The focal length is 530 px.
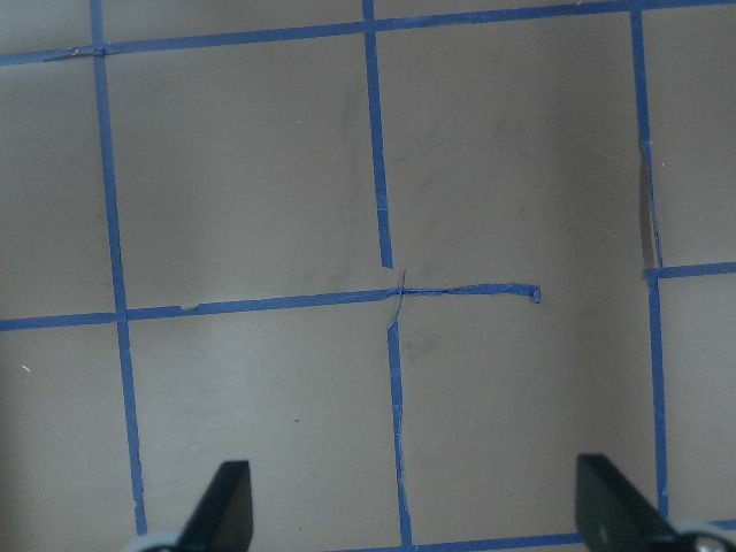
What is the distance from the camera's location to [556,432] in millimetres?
498

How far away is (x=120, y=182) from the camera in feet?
1.584

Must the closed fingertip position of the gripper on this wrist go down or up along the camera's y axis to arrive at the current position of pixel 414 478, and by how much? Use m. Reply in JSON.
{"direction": "down", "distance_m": 0.131}

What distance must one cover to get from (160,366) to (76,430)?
0.336ft

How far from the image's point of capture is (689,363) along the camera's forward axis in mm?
492

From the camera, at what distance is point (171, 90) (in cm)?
47.6

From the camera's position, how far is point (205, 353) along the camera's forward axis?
19.49 inches

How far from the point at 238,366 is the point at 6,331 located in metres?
0.219

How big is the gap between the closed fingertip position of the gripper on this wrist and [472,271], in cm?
34.2

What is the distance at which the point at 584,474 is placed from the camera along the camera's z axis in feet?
0.456

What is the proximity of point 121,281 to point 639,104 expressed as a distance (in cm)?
49.4

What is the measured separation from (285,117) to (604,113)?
0.931 ft

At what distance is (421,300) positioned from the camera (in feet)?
1.605

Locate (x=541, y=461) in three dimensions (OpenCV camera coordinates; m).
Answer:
(0.161, 0.172, 0.500)

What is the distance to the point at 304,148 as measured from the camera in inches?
18.87

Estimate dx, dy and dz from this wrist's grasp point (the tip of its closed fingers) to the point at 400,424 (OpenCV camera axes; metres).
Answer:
(0.017, 0.080, 0.338)

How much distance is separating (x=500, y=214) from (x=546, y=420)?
0.196 m

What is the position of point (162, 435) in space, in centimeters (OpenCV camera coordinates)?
(-19.4, 14.8, 50.2)

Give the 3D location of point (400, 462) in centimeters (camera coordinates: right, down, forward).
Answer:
(2.9, 17.4, 50.2)

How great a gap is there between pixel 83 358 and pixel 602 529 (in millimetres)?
489

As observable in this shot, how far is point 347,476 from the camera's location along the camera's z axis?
503 millimetres

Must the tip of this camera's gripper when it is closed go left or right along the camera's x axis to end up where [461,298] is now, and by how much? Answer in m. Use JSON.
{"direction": "right", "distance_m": 0.072}
